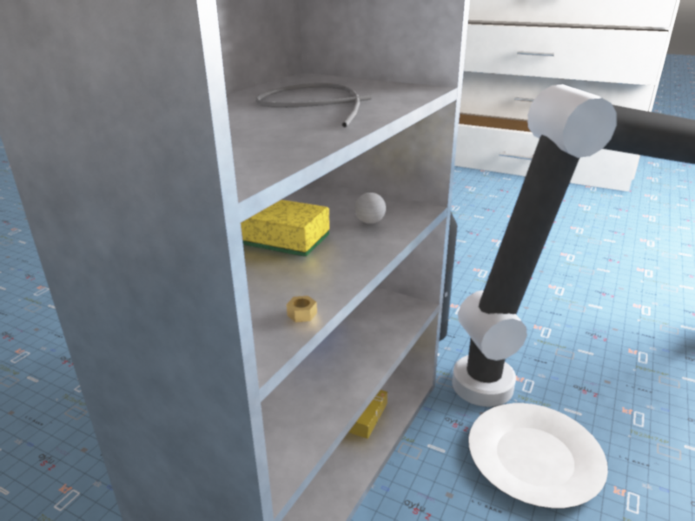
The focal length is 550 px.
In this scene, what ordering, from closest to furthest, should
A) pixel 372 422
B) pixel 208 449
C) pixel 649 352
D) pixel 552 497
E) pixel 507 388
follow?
pixel 208 449
pixel 552 497
pixel 372 422
pixel 507 388
pixel 649 352

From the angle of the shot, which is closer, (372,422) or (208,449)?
(208,449)

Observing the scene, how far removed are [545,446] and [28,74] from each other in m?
0.80

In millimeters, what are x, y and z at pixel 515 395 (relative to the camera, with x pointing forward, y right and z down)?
(928, 285, 229)

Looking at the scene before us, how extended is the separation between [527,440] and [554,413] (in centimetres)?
7.1

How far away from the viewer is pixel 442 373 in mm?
978

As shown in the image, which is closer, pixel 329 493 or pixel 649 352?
pixel 329 493

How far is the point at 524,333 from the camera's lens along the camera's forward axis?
2.795 ft

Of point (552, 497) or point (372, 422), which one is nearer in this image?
point (552, 497)

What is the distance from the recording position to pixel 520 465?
0.79 metres

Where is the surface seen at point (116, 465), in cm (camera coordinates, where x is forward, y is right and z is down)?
(62.5, -26.3, 23.4)

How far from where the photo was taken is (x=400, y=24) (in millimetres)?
696

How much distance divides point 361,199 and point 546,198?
26.4cm

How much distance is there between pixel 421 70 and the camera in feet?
2.32

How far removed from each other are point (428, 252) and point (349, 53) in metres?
0.30

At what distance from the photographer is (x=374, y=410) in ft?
2.77

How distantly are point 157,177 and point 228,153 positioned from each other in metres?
0.06

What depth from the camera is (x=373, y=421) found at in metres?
0.83

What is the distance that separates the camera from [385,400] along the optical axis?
2.880 ft

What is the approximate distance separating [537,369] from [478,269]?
0.36 meters

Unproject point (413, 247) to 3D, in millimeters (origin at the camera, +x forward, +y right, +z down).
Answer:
(691, 84, -17)

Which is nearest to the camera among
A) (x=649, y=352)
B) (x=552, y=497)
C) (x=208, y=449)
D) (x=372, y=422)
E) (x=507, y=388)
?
(x=208, y=449)

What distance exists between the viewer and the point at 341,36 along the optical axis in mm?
744
